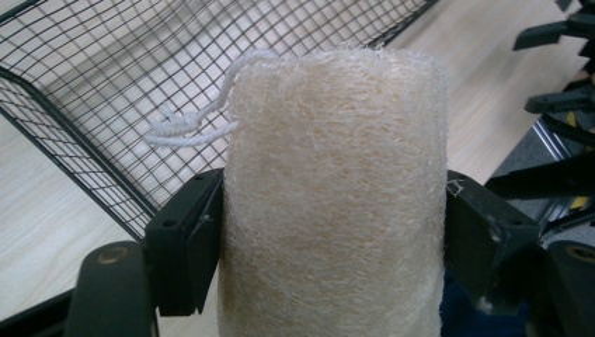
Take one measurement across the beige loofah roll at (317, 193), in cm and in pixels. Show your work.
Real size ≈ 5.9 cm
Edges: (224, 190), (446, 198)
Size in pixels = √((446 - 224)² + (198 - 190)²) = 222 px
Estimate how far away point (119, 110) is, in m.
0.25
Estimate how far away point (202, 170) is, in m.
0.27
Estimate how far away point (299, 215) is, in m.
0.07
